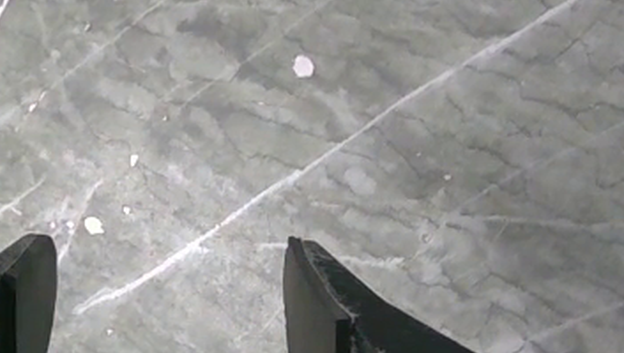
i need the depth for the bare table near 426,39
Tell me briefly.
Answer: 228 millimetres, roughly.
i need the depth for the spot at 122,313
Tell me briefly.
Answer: 264 millimetres, roughly.
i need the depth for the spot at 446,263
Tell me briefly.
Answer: 228 millimetres, roughly.
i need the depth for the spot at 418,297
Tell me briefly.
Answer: 230 millimetres, roughly.
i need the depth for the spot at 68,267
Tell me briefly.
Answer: 272 millimetres, roughly.
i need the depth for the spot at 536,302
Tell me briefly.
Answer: 220 millimetres, roughly.
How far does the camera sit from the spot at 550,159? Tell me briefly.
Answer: Estimated at 218 millimetres.
